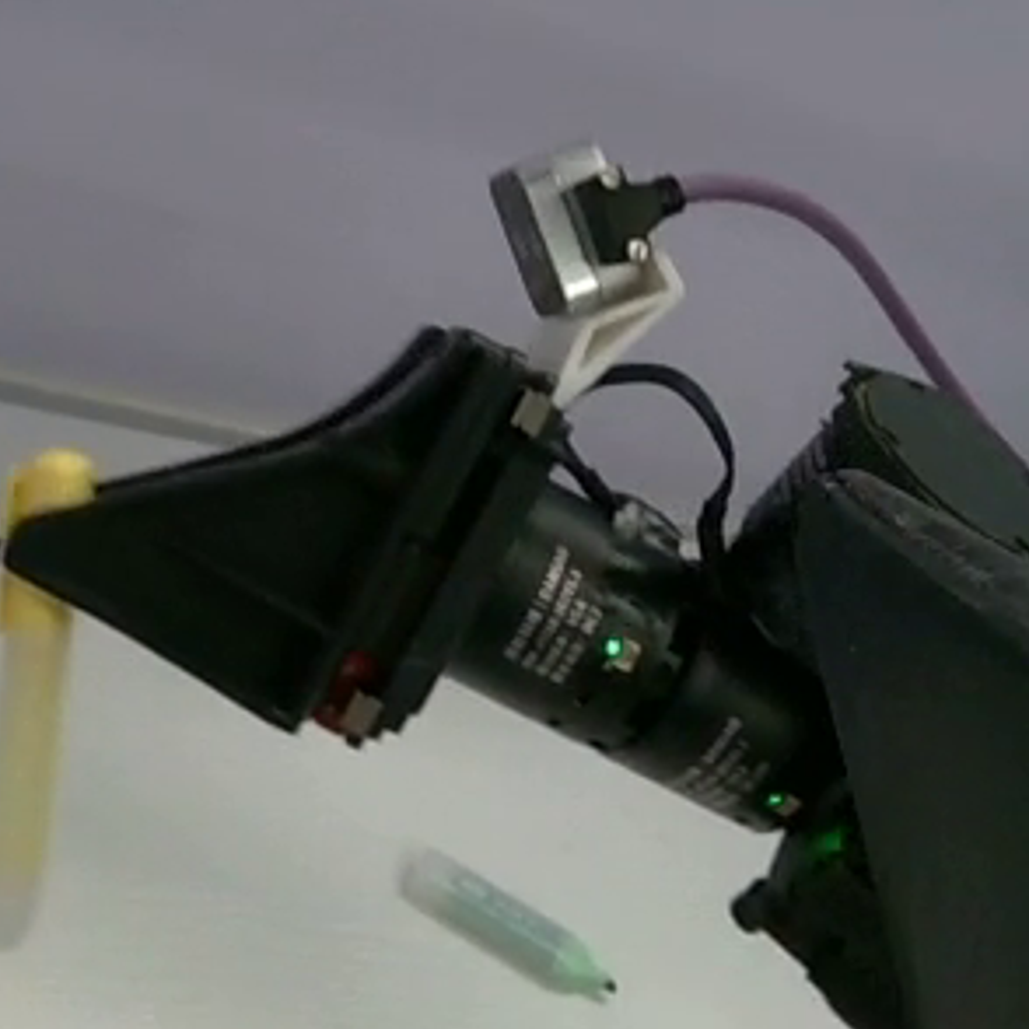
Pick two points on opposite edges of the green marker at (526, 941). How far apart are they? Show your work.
Physical size ≈ 10.9 cm
Edges: (400, 862), (611, 994)
Apparent size = √((611 - 400)² + (994 - 862)²) = 249 px
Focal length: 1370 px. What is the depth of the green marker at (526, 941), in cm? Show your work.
Depth = focal length × physical size / apparent size = 1370 × 10.9 / 249 = 60.0 cm
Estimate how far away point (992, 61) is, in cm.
80.0
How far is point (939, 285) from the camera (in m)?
0.889
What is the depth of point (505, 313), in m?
0.848
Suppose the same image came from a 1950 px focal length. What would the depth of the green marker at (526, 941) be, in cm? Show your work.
Depth = focal length × physical size / apparent size = 1950 × 10.9 / 249 = 85.4 cm
